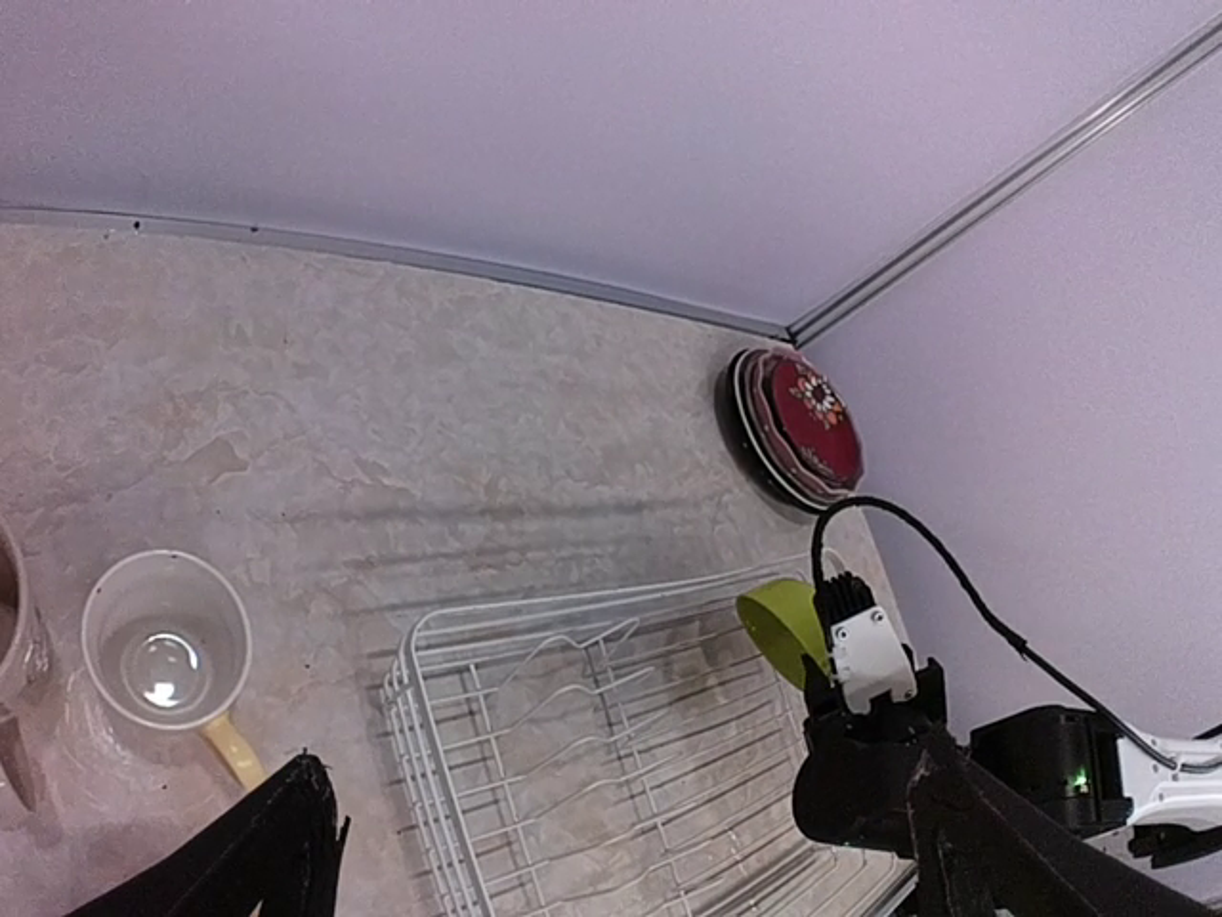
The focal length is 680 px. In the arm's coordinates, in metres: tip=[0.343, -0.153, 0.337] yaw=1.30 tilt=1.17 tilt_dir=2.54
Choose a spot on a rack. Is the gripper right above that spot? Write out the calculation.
Rack: pixel (600, 744)
Spot straight below the gripper: (270, 819)
Gap right in the image ≈ 0.229 m
Gap up in the image ≈ 0.082 m
Image right, in the arm's axes = (cos(yaw), sin(yaw)) = (cos(1.30), sin(1.30)) = (0.267, 0.964)
Image up, in the arm's axes = (-sin(yaw), cos(yaw)) = (-0.964, 0.267)
Move = gap right · image right + gap up · image up = 0.229 · (0.267, 0.964) + 0.082 · (-0.964, 0.267) = (-0.018, 0.243) m
New position = tip + move = (0.343, -0.153) + (-0.018, 0.243) = (0.325, 0.090) m
Distance to move = √((-0.018)² + 0.243²) = 0.244 m
Lined up (within 0.02 m)? 0.244 ≥ 0.02, so no
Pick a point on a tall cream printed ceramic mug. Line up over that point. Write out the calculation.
Tall cream printed ceramic mug: pixel (167, 654)
Spot straight below the gripper: (270, 819)
Gap right in the image ≈ -0.076 m
Gap up in the image ≈ 0.078 m
Image right, in the arm's axes = (cos(yaw), sin(yaw)) = (cos(1.30), sin(1.30)) = (0.267, 0.964)
Image up, in the arm's axes = (-sin(yaw), cos(yaw)) = (-0.964, 0.267)
Move = gap right · image right + gap up · image up = -0.076 · (0.267, 0.964) + 0.078 · (-0.964, 0.267) = (-0.095, -0.052) m
New position = tip + move = (0.343, -0.153) + (-0.095, -0.052) = (0.248, -0.205) m
Distance to move = √((-0.095)² + (-0.052)²) = 0.108 m
Lined up before the move (within 0.02 m)? 0.108 ≥ 0.02, so no
